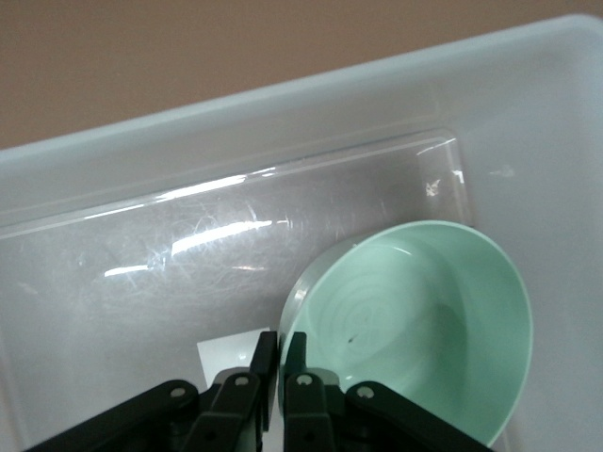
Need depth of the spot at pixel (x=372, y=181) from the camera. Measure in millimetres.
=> 210
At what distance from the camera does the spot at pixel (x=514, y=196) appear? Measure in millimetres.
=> 181
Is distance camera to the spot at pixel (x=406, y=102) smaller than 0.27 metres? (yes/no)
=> yes
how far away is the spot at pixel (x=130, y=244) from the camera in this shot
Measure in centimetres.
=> 21.2
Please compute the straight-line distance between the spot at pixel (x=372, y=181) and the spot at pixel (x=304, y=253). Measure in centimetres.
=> 5.7
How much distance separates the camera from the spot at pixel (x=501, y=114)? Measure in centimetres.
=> 17.2
